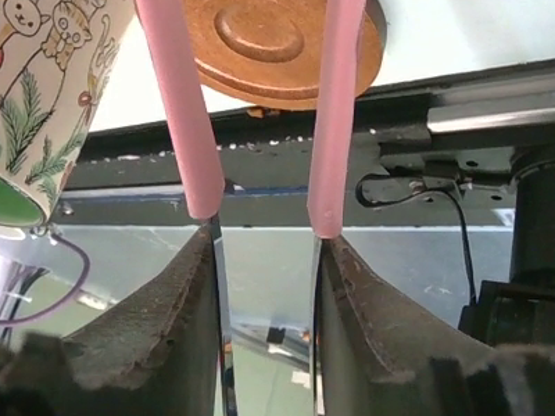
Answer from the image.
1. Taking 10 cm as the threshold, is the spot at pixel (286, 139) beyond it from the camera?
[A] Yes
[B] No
[A] Yes
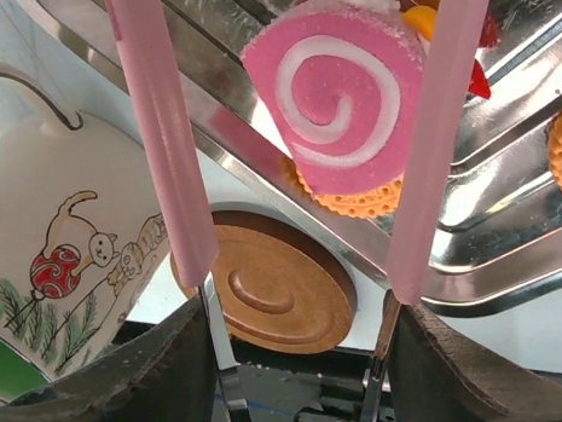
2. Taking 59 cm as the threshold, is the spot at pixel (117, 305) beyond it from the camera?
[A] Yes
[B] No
[B] No
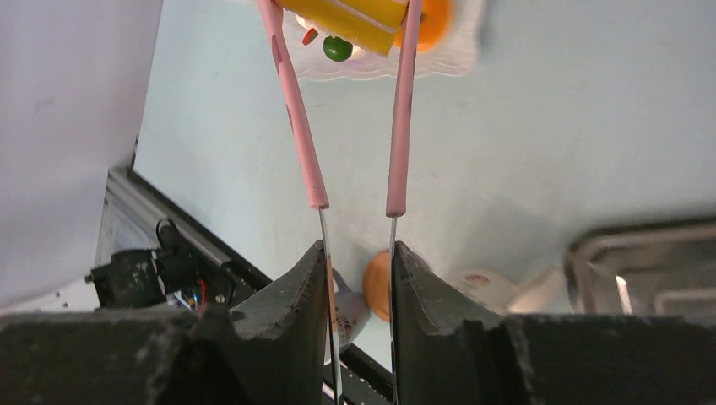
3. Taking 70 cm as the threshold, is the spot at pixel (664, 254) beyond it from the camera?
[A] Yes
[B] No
[B] No
